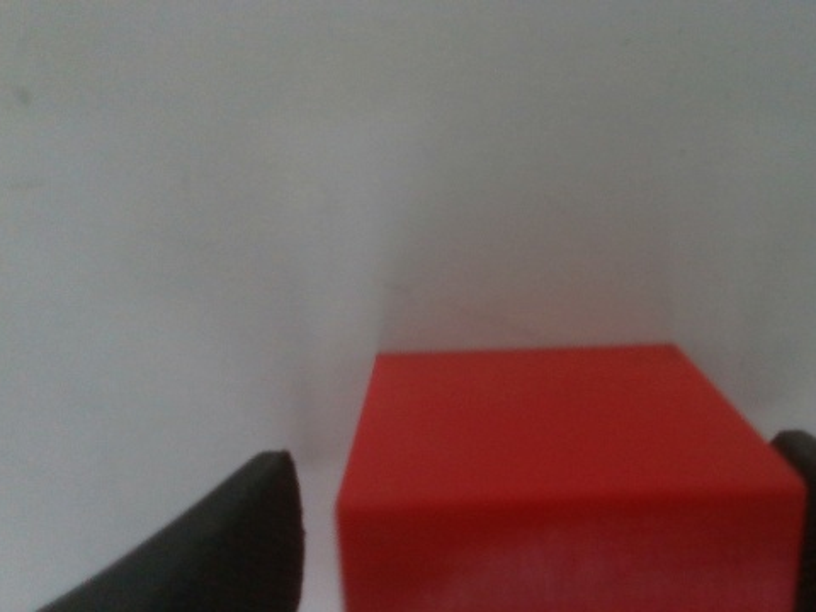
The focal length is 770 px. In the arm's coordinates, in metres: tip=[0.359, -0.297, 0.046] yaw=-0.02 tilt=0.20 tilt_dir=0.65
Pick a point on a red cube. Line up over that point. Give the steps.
Red cube: at (568, 485)
Going straight down, the gripper lands at: (541, 506)
Offset right in the picture ≈ 0.000 m
Offset up in the picture ≈ 0.013 m
Picture right, in the arm's axes = (cos(yaw), sin(yaw)) = (cos(-0.02), sin(-0.02)) = (1.000, -0.020)
Picture up, in the arm's axes = (-sin(yaw), cos(yaw)) = (0.020, 1.000)
Move = offset right * picture right + offset up * picture up = 0.000 * (1.000, -0.020) + 0.013 * (0.020, 1.000) = (0.000, 0.013) m
Target = tip + move = (0.359, -0.297) + (0.000, 0.013) = (0.359, -0.284) m
Length of the move = sqrt(0.000^2 + 0.013^2) = 0.013 m
Lined up before the move (within 0.02 m)? 0.013 < 0.02, so yes
